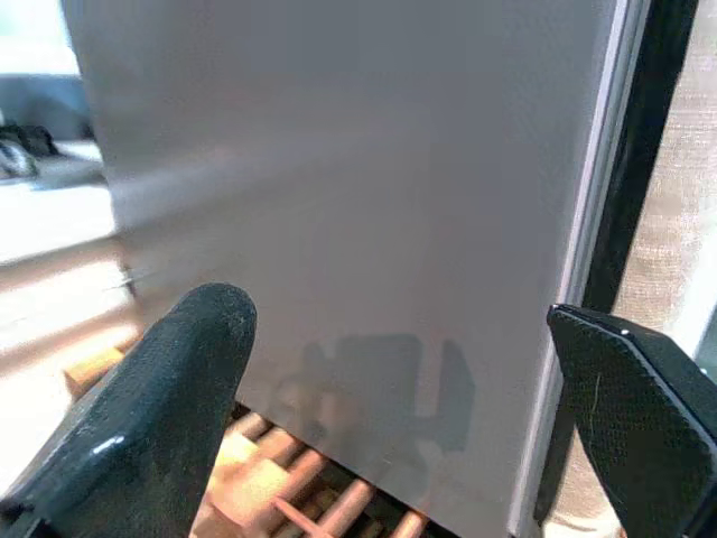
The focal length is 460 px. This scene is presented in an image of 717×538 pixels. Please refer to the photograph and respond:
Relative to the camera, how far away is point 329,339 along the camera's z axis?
11.52 inches

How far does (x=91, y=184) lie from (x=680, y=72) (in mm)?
502

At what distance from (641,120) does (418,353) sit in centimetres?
15.0

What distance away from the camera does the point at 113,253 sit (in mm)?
473

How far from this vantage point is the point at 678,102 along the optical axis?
0.143 metres

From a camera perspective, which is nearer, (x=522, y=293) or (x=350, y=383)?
(x=522, y=293)

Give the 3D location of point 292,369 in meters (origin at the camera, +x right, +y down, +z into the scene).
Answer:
(-0.051, 0.074, 0.340)

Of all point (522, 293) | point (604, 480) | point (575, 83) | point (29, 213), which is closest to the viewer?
point (604, 480)

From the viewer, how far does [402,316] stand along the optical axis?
24.4 centimetres

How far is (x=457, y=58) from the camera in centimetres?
17.3

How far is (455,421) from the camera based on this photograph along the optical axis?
251mm

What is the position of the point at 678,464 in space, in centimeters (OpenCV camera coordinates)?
(4.4, 2.7, 6.2)

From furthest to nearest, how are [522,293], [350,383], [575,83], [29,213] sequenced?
[29,213] > [350,383] > [522,293] > [575,83]

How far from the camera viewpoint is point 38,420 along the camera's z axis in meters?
0.460

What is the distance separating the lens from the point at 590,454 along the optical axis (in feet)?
0.275

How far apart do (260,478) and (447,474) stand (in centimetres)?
14.8

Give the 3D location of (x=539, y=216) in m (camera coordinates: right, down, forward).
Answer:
(0.070, -0.021, 0.178)

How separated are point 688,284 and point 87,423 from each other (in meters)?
0.194

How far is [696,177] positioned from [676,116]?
0.022 metres

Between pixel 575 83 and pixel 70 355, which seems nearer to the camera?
pixel 575 83

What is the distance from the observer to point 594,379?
0.083 metres

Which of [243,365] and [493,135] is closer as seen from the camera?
[243,365]
